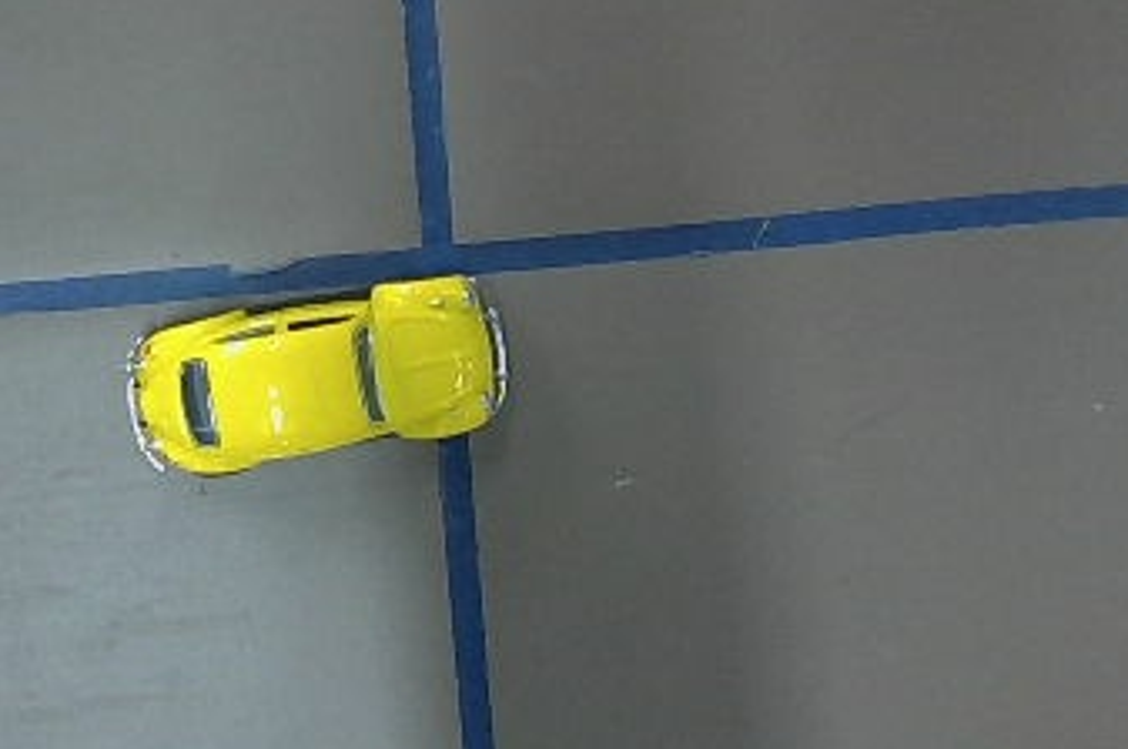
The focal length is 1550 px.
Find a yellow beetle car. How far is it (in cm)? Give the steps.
Pixel: (239, 392)
Endpoints: (133, 407), (503, 346)
Size in pixels = √((503 − 133)² + (407 − 346)²) = 375 px
Physical size ≈ 11.2 cm
Distance from the camera = focal length × physical size / size in pixels = 1550 × 11.2 / 375 = 46.3 cm
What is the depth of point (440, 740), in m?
0.486
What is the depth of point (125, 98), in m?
0.473
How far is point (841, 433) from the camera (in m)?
0.483
